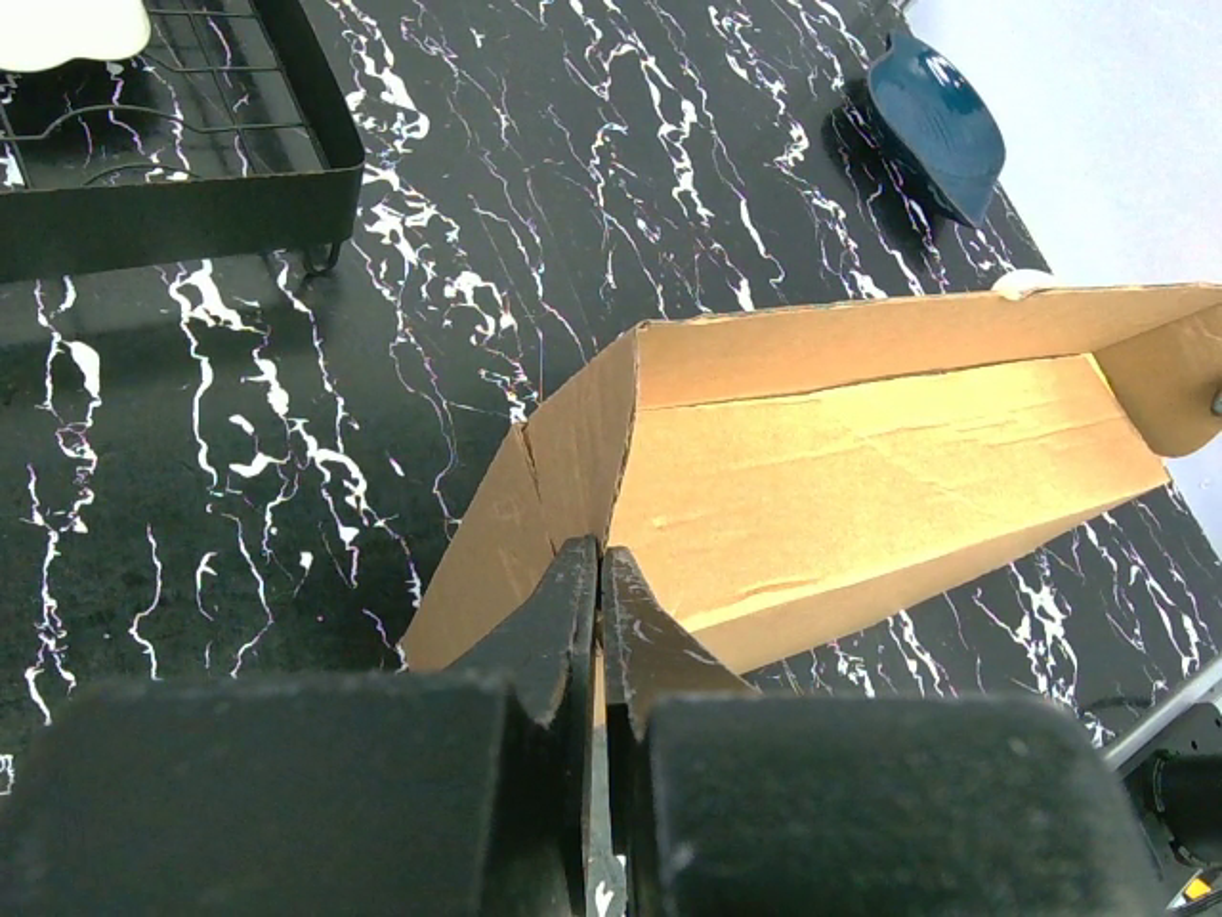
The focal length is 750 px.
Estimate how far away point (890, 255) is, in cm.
59.0
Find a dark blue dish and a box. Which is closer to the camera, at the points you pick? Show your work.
Dark blue dish: pixel (940, 123), depth ≈ 66.9 cm
Box: pixel (808, 469), depth ≈ 21.2 cm
Depths: 21.2 < 66.9
Closer to the camera: box
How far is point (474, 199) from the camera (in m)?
0.431
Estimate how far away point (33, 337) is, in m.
0.305
